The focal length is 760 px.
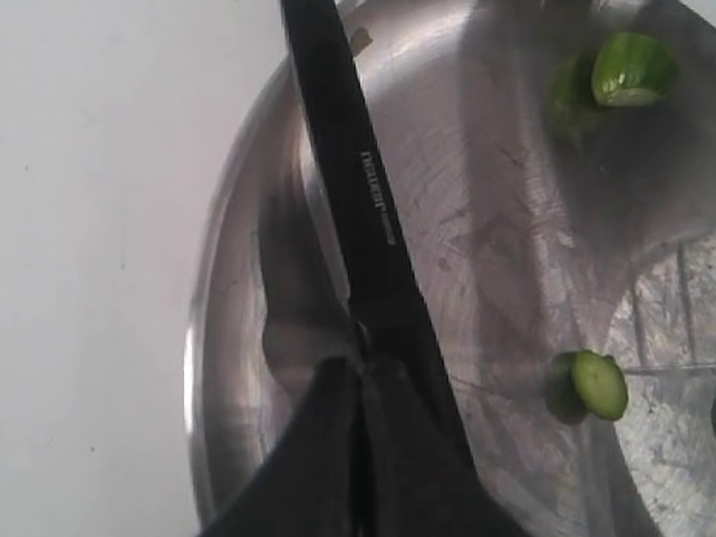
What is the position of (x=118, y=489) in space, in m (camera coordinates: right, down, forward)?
(-0.052, 0.048, 0.170)

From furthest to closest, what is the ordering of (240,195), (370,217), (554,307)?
(554,307)
(240,195)
(370,217)

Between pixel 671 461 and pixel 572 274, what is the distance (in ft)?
0.214

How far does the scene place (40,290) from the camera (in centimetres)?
16.7

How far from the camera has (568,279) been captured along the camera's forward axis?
0.790 feet

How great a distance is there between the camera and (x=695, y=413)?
0.255 m

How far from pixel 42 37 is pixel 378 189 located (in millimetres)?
89

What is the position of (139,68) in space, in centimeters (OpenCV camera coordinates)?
(-5.5, -5.0, 18.7)

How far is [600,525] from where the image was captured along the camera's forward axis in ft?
0.744

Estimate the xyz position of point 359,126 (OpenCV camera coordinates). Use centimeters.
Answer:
(0.0, -3.0, 16.1)

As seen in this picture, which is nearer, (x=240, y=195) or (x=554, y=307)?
(x=240, y=195)

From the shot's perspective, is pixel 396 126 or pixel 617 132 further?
pixel 617 132

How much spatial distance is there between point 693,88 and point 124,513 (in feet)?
0.812

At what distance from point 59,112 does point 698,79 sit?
23.4cm

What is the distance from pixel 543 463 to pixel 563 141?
103mm

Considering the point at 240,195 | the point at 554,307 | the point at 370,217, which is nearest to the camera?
the point at 370,217

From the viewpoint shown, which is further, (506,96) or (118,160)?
(506,96)

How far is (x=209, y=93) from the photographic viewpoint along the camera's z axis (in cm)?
19.5

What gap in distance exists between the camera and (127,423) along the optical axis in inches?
6.78

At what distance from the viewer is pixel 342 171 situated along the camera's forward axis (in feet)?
0.515

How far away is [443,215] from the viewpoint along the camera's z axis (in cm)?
22.2

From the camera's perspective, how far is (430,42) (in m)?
0.235
